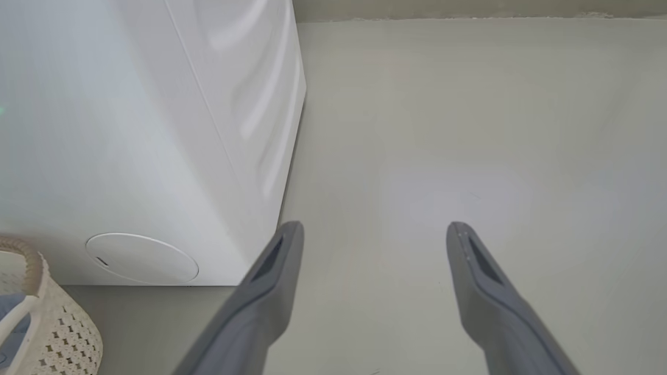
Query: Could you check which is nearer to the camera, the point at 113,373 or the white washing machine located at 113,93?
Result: white washing machine located at 113,93
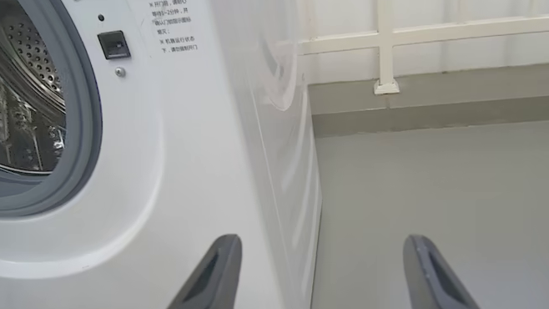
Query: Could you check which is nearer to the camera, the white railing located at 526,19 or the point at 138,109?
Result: point at 138,109
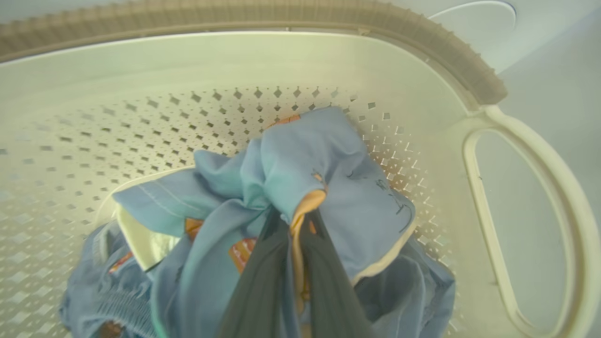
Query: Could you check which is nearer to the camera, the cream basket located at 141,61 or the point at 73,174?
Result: cream basket located at 141,61
